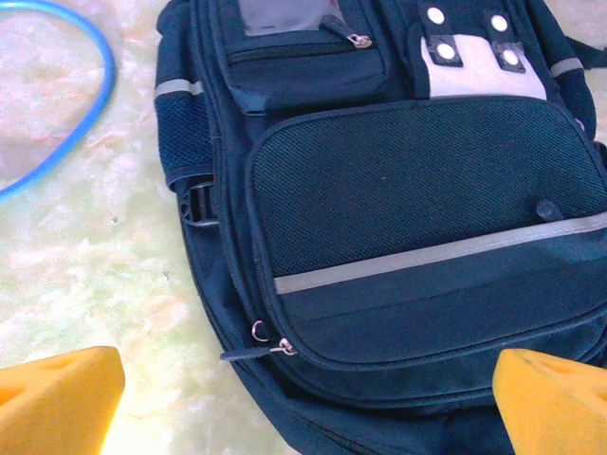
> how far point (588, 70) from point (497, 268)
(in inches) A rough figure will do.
15 in
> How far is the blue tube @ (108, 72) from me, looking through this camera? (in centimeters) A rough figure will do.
33 cm
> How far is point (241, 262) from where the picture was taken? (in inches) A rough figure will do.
9 in
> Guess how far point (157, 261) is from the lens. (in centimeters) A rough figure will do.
29 cm
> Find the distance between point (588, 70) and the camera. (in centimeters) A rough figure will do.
44 cm
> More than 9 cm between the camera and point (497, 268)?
yep
